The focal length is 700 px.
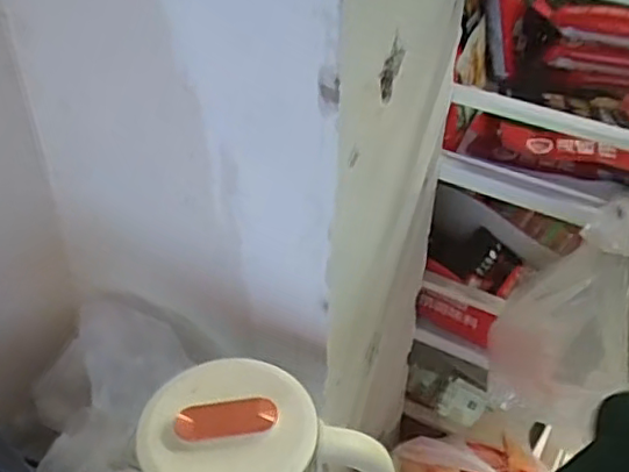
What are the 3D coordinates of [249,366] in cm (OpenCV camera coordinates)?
(-5.1, 10.3, 55.0)

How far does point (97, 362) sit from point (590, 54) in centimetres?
64.1

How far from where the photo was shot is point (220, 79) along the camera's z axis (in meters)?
0.500

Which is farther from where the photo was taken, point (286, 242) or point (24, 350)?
point (24, 350)

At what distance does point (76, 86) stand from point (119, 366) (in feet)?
0.839

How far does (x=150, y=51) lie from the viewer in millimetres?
517

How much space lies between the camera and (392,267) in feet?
2.450

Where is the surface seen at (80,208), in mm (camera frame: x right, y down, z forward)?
(-223, -26, 672)

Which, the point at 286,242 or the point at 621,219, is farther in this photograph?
the point at 621,219

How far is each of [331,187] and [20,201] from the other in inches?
13.68

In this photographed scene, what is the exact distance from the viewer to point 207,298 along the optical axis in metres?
0.661

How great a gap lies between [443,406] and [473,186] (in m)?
0.469

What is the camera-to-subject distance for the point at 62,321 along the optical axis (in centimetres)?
73.9

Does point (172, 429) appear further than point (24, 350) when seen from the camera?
No

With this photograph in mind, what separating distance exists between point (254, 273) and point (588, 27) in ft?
1.647

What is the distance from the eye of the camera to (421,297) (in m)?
0.854

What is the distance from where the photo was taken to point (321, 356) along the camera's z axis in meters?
0.622

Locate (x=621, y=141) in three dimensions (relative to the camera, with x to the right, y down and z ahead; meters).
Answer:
(0.279, -0.086, 0.629)

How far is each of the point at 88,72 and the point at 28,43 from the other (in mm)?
58

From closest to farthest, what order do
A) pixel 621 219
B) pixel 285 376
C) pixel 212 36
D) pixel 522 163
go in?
pixel 212 36 → pixel 285 376 → pixel 621 219 → pixel 522 163

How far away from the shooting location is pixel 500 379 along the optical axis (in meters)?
0.833

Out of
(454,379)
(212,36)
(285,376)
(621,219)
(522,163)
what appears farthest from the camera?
(454,379)

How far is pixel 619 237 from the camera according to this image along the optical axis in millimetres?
649
